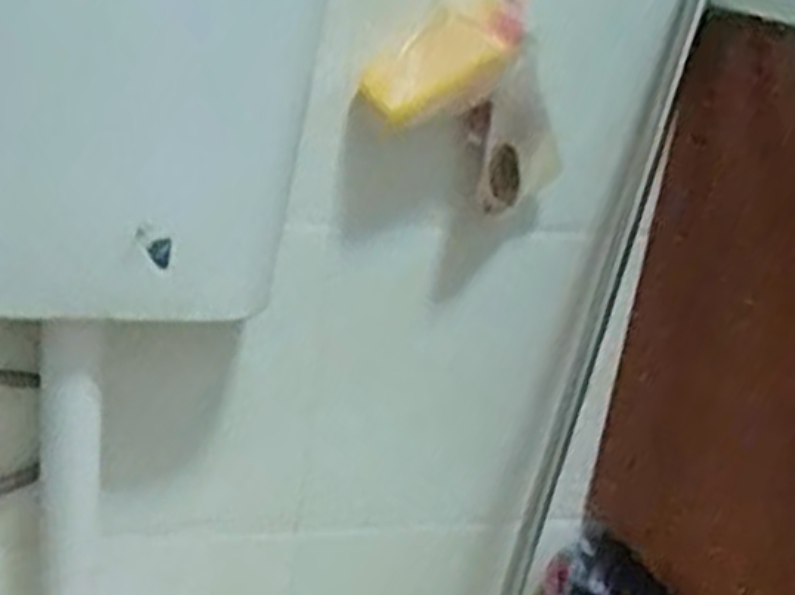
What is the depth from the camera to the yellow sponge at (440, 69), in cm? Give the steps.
Edges: (381, 119), (515, 14)
Real size across the view ≈ 12.6 cm
Size in pixels = sqrt((515 - 381)^2 + (119 - 14)^2) = 170 px
Focal length ≈ 1180 px
Depth = focal length * real size / size in pixels = 1180 * 12.6 / 170 = 87.5 cm
